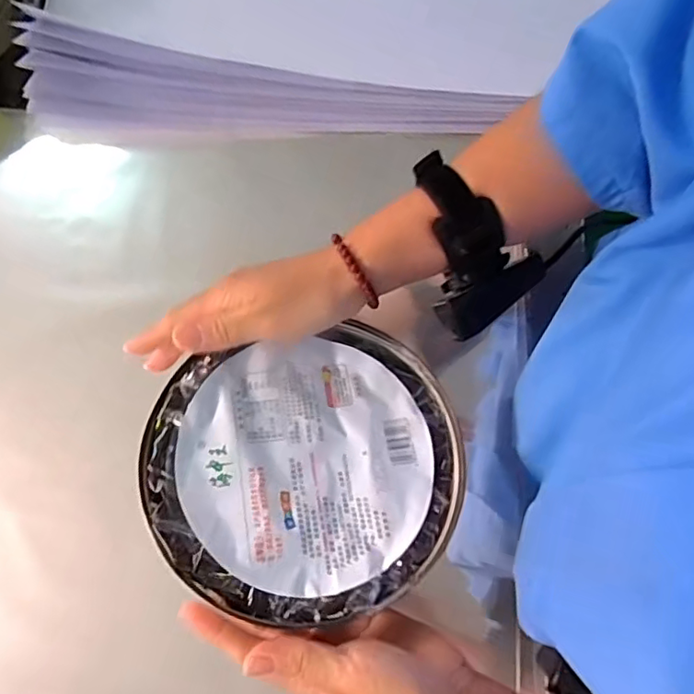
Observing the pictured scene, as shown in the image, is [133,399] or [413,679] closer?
[413,679]

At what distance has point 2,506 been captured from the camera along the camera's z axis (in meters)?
0.404

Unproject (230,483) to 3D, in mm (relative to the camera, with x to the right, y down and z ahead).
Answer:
(-66, 78, 323)

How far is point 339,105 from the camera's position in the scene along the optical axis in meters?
0.457

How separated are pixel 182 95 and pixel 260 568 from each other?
0.354 m

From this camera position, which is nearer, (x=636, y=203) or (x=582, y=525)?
(x=582, y=525)

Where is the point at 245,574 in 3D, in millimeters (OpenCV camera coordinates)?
(-54, 122, 304)

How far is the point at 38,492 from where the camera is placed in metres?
0.405

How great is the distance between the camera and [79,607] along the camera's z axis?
0.388 metres

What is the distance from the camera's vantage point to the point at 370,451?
13.79 inches

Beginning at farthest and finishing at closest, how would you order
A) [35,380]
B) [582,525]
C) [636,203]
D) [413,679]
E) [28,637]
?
[35,380], [28,637], [636,203], [413,679], [582,525]

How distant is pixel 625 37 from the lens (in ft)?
0.878

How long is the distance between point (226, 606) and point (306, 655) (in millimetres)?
48

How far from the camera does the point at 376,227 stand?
12.87 inches

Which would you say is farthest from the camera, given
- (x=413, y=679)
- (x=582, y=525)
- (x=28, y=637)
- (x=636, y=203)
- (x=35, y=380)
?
(x=35, y=380)

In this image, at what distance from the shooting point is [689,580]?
211mm

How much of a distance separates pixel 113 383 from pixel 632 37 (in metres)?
0.387

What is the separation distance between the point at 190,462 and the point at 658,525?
0.233m

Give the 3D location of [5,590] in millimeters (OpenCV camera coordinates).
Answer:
(-233, 166, 388)

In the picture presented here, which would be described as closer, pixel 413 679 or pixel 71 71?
pixel 413 679

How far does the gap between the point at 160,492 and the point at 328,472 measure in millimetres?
96

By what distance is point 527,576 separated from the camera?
0.282 m

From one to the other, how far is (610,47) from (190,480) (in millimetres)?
310
